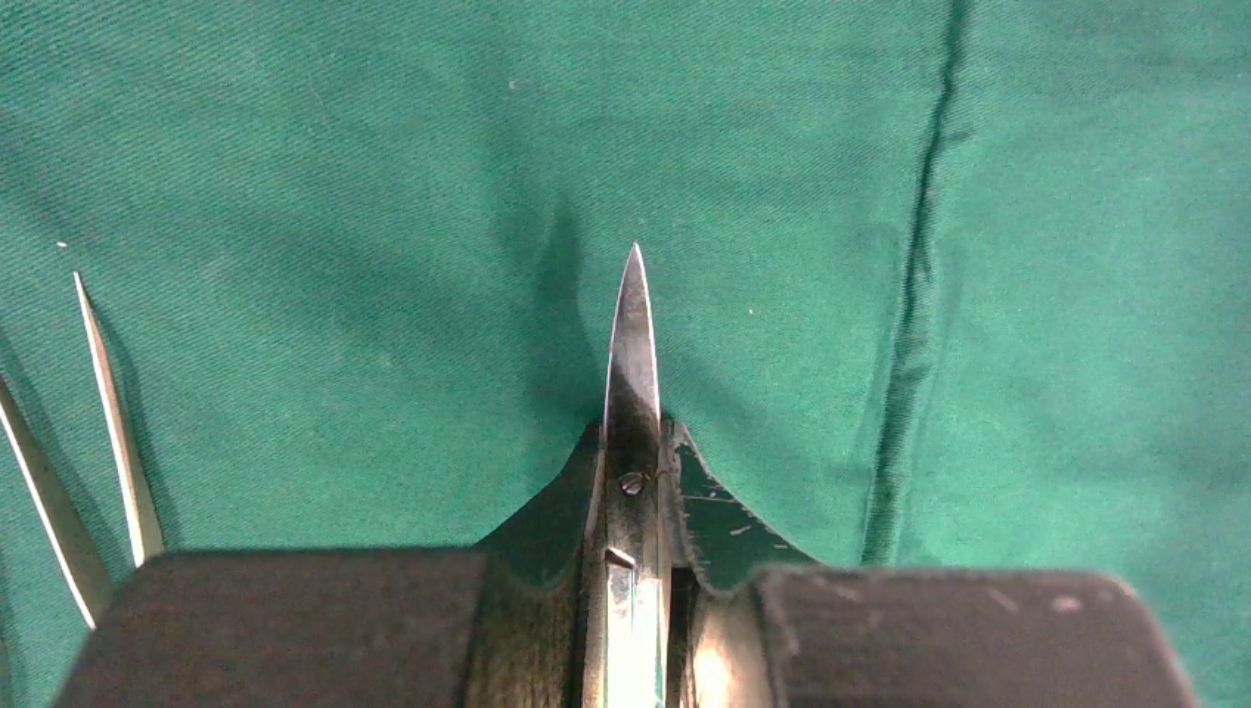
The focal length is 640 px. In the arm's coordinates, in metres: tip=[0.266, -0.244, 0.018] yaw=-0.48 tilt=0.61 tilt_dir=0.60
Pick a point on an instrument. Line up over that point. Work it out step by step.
Instrument: at (636, 598)
Spot straight below the gripper: (633, 432)
Error right in the image ≈ -0.012 m
Error up in the image ≈ -0.014 m
Image right, in the arm's axes = (cos(yaw), sin(yaw)) = (cos(-0.48), sin(-0.48)) = (0.887, -0.462)
Image up, in the arm's axes = (-sin(yaw), cos(yaw)) = (0.462, 0.887)
Move = error right * image right + error up * image up = -0.012 * (0.887, -0.462) + (-0.014) * (0.462, 0.887) = (-0.017, -0.007) m
Target = tip + move = (0.266, -0.244) + (-0.017, -0.007) = (0.249, -0.251) m
Length of the move = sqrt((-0.017)^2 + (-0.007)^2) = 0.018 m
Lined up before the move (within 0.02 m)? 0.018 < 0.02, so yes
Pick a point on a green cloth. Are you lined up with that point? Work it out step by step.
Green cloth: at (345, 188)
Spot straight below the gripper: (633, 432)
Error right in the image ≈ -0.055 m
Error up in the image ≈ 0.058 m
Image right, in the arm's axes = (cos(yaw), sin(yaw)) = (cos(-0.48), sin(-0.48)) = (0.887, -0.462)
Image up, in the arm's axes = (-sin(yaw), cos(yaw)) = (0.462, 0.887)
Move = error right * image right + error up * image up = -0.055 * (0.887, -0.462) + 0.058 * (0.462, 0.887) = (-0.022, 0.077) m
Target = tip + move = (0.266, -0.244) + (-0.022, 0.077) = (0.244, -0.167) m
Length of the move = sqrt((-0.022)^2 + 0.077^2) = 0.080 m
Lined up (within 0.02 m)? 0.080 >= 0.02, so no
